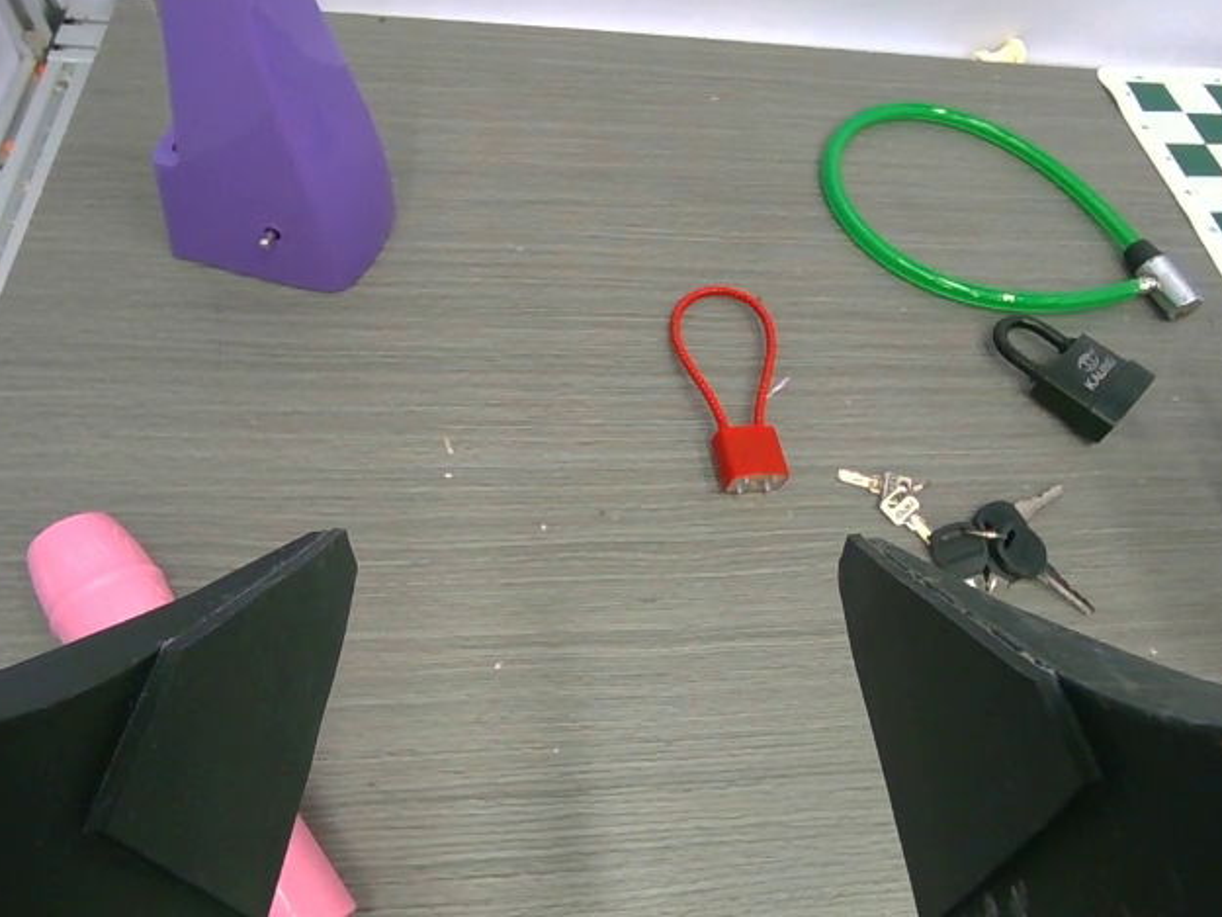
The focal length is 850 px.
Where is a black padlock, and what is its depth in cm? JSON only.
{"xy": [1090, 384], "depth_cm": 48.2}
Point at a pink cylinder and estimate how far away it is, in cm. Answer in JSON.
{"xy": [100, 583], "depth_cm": 34.2}
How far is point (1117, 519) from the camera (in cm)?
46.6
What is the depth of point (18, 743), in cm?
6.5
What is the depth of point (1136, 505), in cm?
47.3
